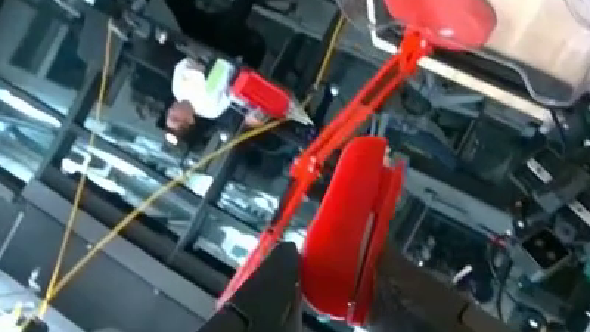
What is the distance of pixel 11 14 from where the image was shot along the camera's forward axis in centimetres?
421.5

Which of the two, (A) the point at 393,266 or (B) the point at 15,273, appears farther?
(B) the point at 15,273

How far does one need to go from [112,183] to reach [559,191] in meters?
3.87

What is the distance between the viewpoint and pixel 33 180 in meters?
3.93

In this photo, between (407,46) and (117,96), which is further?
(117,96)

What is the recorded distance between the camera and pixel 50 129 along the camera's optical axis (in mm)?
4065

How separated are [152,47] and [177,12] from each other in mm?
290

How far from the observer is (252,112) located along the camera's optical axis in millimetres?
2702

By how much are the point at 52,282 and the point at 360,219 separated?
4125 millimetres

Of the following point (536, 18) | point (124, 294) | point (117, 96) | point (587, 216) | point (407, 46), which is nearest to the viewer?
point (587, 216)

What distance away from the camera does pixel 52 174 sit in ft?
13.16

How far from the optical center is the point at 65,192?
3.98 m

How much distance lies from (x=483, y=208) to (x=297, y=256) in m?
1.25

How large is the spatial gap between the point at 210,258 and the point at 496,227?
2.73 metres

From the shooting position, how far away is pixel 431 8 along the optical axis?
0.61 m

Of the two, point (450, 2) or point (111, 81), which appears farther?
point (111, 81)

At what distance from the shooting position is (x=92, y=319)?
3.54m

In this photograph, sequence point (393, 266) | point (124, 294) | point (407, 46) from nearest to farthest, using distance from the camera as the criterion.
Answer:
1. point (393, 266)
2. point (407, 46)
3. point (124, 294)

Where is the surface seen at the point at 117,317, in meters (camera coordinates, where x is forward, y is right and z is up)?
(3.504, -1.328, -1.135)

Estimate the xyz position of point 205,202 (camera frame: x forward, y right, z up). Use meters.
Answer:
(3.761, -0.706, -0.293)

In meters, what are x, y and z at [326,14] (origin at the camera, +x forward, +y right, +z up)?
(3.538, 0.233, 1.117)

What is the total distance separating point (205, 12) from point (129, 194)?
166.6 centimetres

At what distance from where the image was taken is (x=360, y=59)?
13.676 ft
